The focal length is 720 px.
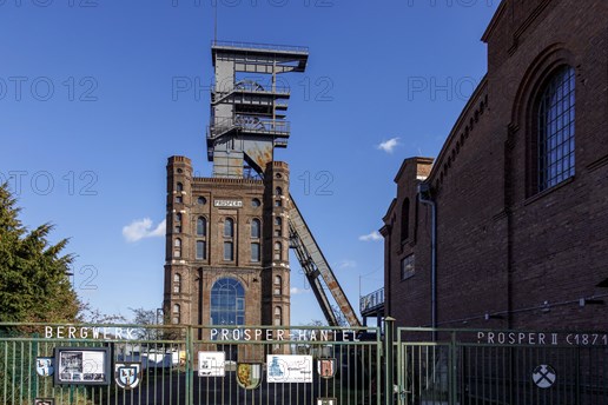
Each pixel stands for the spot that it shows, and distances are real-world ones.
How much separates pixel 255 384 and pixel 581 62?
1003cm

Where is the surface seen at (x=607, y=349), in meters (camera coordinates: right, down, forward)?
(5.89, 2.85, 14.08)

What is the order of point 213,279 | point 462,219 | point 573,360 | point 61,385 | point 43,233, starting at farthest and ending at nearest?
point 213,279
point 462,219
point 43,233
point 573,360
point 61,385

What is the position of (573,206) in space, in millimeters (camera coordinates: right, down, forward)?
(6060, 95, 16363)

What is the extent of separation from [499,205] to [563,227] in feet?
13.2

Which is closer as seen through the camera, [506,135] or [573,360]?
[573,360]

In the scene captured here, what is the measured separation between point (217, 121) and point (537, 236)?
59.1 metres

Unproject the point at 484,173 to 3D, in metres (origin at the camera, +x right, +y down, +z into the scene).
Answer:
(5.55, -0.88, 22.26)

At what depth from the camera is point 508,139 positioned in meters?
20.4

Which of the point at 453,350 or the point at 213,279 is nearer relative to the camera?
the point at 453,350

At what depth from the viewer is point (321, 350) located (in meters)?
14.3

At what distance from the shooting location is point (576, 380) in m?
13.5

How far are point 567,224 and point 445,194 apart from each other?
382 inches

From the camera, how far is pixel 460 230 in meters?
24.4

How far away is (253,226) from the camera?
72371 mm

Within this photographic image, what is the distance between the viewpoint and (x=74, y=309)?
85.8ft

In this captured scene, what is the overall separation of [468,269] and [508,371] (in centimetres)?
440

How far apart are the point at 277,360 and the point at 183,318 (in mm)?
55455

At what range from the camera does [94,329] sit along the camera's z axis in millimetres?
14124

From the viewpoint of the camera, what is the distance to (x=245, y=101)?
76082 millimetres

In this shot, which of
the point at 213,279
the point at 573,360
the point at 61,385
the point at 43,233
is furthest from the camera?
the point at 213,279

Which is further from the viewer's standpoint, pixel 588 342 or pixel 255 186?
pixel 255 186

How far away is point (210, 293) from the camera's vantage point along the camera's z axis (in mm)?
69972
